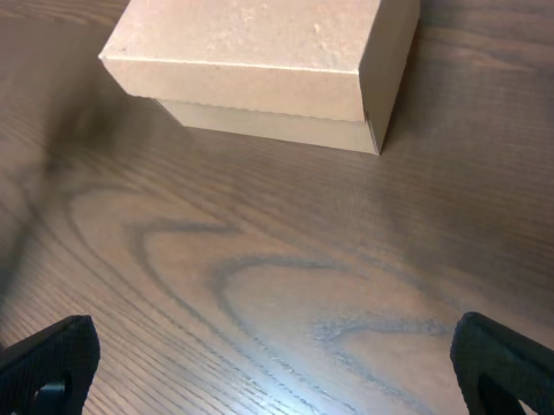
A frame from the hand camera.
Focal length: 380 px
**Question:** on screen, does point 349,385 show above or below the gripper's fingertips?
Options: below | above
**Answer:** below

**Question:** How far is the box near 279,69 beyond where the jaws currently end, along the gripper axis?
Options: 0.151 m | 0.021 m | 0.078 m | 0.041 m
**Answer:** 0.151 m

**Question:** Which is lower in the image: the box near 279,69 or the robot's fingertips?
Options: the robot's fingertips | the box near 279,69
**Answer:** the robot's fingertips

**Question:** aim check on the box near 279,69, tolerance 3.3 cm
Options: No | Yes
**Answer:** No

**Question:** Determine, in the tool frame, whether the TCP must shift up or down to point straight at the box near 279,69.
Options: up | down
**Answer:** up

